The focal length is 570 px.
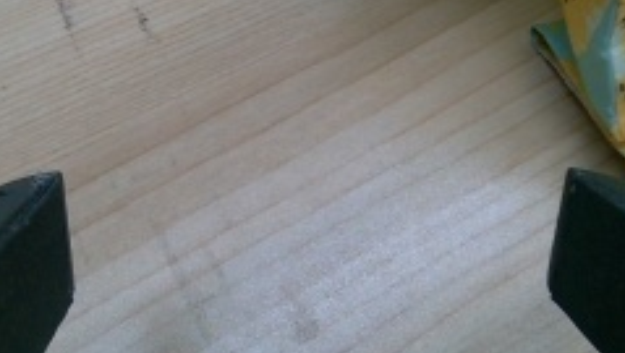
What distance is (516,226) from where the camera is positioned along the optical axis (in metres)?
0.141

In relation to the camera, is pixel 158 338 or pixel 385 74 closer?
pixel 158 338

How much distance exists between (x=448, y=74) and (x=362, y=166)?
37 mm

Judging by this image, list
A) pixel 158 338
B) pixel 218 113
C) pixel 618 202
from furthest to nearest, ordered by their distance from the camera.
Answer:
1. pixel 218 113
2. pixel 158 338
3. pixel 618 202

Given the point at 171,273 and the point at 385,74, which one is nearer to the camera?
the point at 171,273

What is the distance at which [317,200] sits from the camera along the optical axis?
143 mm

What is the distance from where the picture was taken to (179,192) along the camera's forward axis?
144mm

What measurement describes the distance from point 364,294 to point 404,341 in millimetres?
13

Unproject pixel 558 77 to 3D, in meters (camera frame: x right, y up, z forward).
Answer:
(0.065, 0.027, 0.159)

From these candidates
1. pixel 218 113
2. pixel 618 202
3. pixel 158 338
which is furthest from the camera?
pixel 218 113

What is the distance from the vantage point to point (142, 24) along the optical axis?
0.546 feet

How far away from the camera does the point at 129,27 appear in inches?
6.54

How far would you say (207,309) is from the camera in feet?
0.430

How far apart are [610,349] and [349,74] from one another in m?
0.095

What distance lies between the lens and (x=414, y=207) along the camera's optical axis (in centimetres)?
14.2

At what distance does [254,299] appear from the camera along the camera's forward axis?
0.132 m

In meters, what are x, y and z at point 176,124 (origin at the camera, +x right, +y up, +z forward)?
(-0.037, 0.014, 0.152)

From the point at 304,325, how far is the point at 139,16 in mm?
104

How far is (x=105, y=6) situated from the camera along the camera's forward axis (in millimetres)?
169

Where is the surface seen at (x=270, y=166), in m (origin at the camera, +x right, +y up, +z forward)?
(-0.011, 0.003, 0.147)

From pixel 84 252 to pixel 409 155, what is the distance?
0.085m
